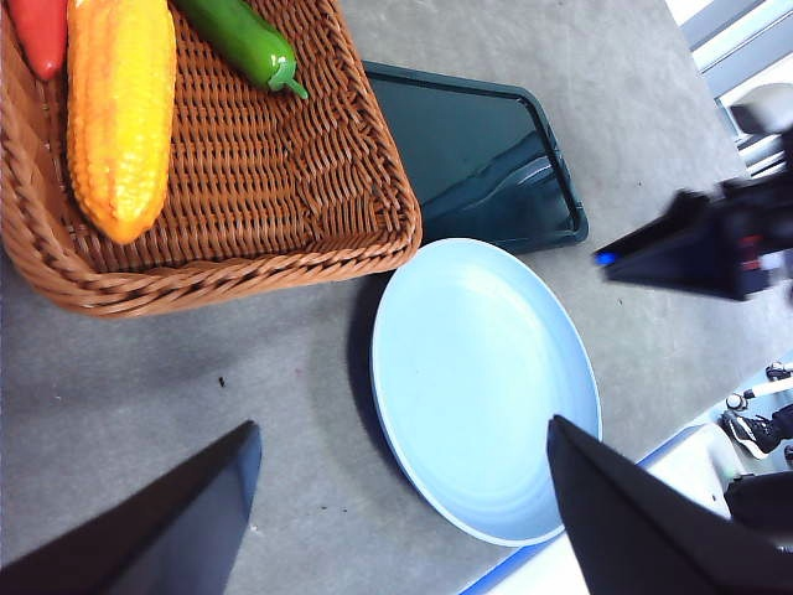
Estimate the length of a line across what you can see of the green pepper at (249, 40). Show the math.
Real size ≈ 3.2 cm
Edges: (228, 62), (267, 22)
Apparent size = sqrt((267 - 228)^2 + (62 - 22)^2) = 56 px
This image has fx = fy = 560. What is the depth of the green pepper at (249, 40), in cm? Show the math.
Distance = focal length * real size / apparent size = 560 * 3.2 / 56 = 32.0 cm
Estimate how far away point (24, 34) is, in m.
0.254
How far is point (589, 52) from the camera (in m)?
0.696
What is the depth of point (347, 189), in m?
0.331
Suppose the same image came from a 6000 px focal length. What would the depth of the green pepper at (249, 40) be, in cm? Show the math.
Distance = focal length * real size / apparent size = 6000 * 3.2 / 56 = 342.9 cm
